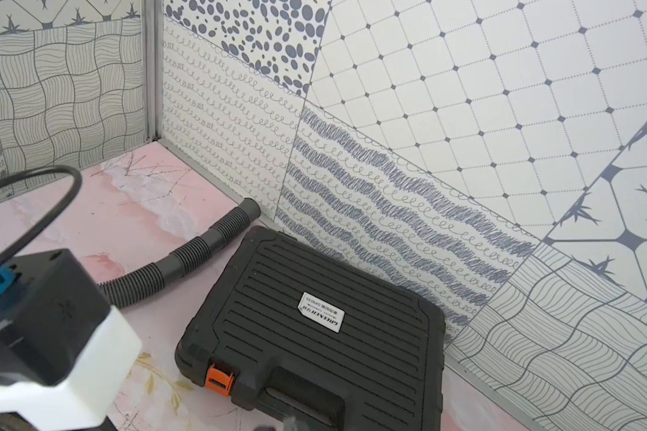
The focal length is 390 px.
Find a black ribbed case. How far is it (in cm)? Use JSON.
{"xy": [356, 378], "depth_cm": 53.8}
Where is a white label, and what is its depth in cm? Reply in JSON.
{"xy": [313, 308], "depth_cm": 60.4}
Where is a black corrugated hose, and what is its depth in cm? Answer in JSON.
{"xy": [129, 289], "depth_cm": 60.4}
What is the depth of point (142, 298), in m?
0.620
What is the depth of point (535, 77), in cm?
46.4
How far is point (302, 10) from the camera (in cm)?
61.5
